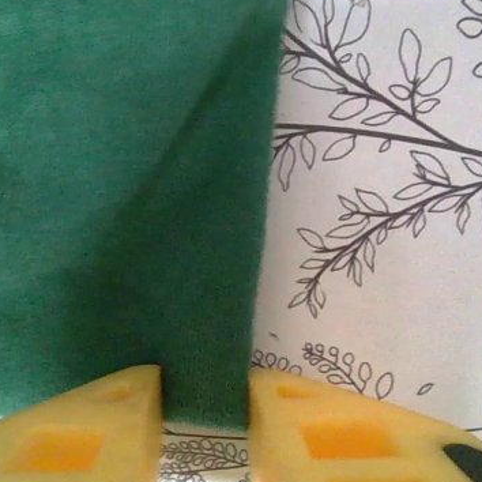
The Euclidean distance from the gripper fingertips to the green cloth near 3,132 is 5.6 centimetres.
